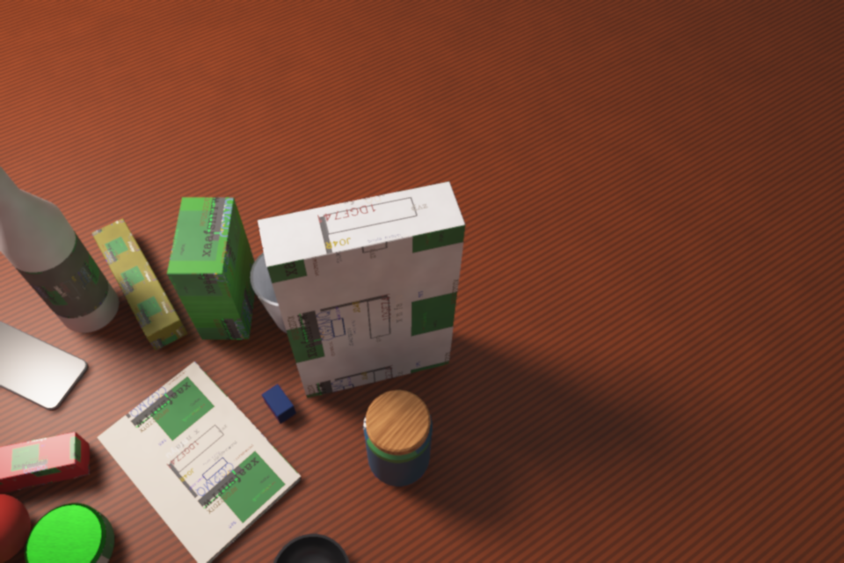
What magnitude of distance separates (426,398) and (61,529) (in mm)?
434

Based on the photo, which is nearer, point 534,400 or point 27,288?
point 534,400

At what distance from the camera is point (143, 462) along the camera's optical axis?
85.1 cm

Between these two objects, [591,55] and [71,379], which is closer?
[71,379]

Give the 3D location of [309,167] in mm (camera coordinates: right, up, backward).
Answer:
(-172, 174, -1102)

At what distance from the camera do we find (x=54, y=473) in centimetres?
82.5

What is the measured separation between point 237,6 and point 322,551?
952 millimetres

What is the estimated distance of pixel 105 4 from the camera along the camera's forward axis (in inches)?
50.61

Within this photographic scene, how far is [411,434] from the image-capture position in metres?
0.76

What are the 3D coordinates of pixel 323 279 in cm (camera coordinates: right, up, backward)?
(-9.4, 0.2, -68.6)

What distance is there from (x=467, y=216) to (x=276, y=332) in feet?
1.06

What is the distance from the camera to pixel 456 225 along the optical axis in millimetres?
672

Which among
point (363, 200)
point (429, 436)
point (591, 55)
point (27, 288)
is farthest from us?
point (591, 55)

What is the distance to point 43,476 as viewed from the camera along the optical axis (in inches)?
32.48

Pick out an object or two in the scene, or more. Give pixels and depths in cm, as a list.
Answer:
- block (279, 404): 87.5 cm
- box (139, 284): 94.3 cm

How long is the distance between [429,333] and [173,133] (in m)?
0.57

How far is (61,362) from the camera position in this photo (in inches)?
36.12

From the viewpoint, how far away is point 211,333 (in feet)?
3.06
